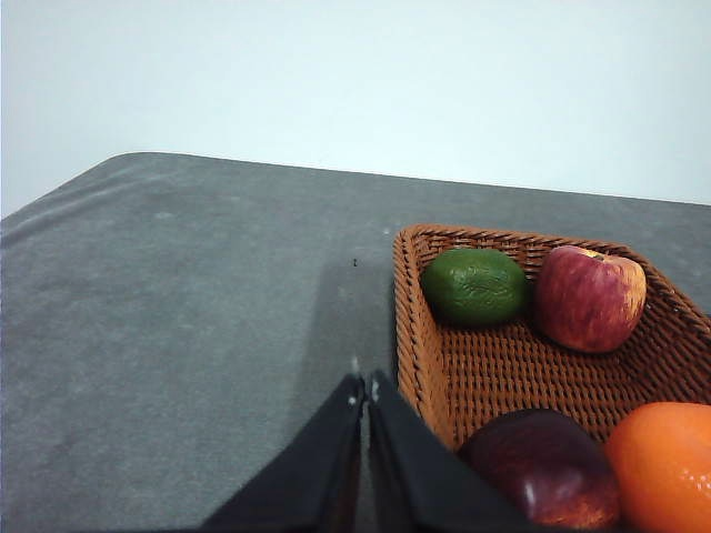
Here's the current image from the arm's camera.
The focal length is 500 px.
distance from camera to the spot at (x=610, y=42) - 0.65 metres.
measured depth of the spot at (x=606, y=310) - 0.33 metres.
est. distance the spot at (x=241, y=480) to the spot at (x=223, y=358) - 0.10 metres.
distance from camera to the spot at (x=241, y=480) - 0.25 metres.
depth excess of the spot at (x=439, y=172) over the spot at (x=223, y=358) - 0.40 metres.
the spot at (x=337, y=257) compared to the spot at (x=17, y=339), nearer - The spot at (x=17, y=339).
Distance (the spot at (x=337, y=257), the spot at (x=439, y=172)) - 0.31 metres.
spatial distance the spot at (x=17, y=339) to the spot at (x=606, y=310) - 0.39 metres.
